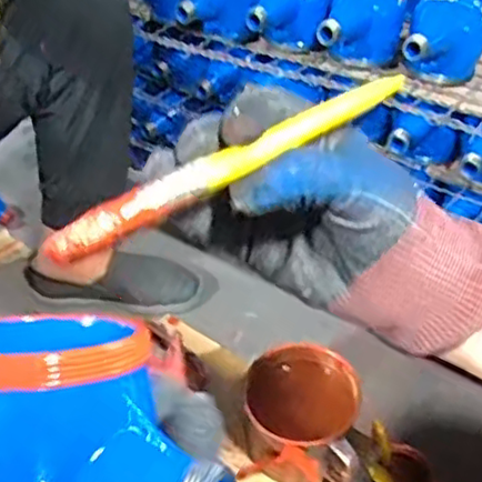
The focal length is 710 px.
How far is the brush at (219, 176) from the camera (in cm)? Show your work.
Opposite edges: (46, 256), (405, 76)
Physical size parallel to the image plane ≈ 16.9 cm
Size in the image = √((405 − 46)² + (256 − 76)²) = 402 px
Distance from the camera = focal length × physical size ÷ size in the image = 710 × 16.9 ÷ 402 = 29.8 cm
